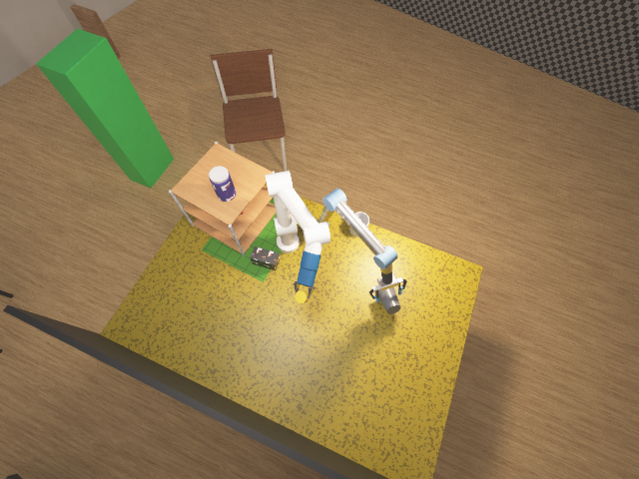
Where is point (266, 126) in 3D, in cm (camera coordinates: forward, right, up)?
(254.7, -39.8, 84.5)

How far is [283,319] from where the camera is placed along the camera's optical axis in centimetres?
151.4

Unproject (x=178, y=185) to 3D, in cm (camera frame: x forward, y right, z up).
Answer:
(144.1, -59.6, 23.0)

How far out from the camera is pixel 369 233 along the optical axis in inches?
49.64

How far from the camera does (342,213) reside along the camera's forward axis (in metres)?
1.26

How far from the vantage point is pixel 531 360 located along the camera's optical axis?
2316mm

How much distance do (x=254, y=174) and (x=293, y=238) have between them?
13.27 inches

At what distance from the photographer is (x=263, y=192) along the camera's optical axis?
5.287 ft

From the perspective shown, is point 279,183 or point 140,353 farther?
point 140,353

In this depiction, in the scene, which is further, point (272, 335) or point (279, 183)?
point (272, 335)

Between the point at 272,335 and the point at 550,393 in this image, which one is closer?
the point at 272,335

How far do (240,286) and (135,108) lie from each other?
5.406 ft

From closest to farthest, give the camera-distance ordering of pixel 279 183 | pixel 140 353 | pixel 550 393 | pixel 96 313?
pixel 279 183
pixel 140 353
pixel 550 393
pixel 96 313

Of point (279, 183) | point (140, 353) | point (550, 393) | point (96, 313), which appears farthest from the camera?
point (96, 313)

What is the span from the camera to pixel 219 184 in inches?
50.98

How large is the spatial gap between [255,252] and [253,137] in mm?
1252

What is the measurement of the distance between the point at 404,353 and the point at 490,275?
4.782ft

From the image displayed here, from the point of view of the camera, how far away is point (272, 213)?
1735 millimetres

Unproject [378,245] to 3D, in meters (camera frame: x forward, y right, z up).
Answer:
(1.255, 0.218, -0.024)

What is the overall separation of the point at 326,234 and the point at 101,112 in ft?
5.92

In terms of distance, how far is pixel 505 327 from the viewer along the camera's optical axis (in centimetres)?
240.7

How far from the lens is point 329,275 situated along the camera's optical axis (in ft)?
5.27

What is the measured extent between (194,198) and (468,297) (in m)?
1.30
